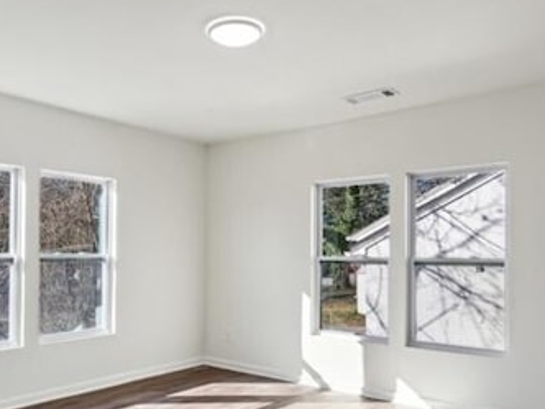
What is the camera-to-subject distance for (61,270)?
15.0 ft

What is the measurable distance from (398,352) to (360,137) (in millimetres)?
1972

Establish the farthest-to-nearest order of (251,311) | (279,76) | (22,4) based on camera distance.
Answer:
1. (251,311)
2. (279,76)
3. (22,4)

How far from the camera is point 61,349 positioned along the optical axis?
442 centimetres

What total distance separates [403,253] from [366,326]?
80cm

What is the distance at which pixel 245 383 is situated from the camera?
16.5 feet

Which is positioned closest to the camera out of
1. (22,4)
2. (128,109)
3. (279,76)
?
(22,4)

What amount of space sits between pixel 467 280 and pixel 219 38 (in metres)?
2.80

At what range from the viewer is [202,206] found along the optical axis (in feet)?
19.8

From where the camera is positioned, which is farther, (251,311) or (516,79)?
(251,311)

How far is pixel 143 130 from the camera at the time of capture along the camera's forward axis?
5352mm

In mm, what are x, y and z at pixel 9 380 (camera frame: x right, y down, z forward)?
(-2160, 1440, 3996)

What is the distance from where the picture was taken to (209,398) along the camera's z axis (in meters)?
4.48

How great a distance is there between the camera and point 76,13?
281cm

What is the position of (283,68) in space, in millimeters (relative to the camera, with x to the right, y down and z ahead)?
(61, -925, 3711)

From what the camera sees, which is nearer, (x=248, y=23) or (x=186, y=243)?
(x=248, y=23)

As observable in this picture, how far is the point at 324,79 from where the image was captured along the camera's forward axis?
3980 mm

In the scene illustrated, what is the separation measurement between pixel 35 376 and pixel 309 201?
9.89 feet

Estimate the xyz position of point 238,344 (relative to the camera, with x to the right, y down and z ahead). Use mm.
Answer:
(-378, 1548, 5632)

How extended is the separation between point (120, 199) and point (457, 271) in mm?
3144

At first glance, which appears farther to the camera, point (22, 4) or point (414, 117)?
point (414, 117)

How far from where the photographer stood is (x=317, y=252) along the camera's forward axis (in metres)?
5.27

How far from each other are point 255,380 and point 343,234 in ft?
5.66
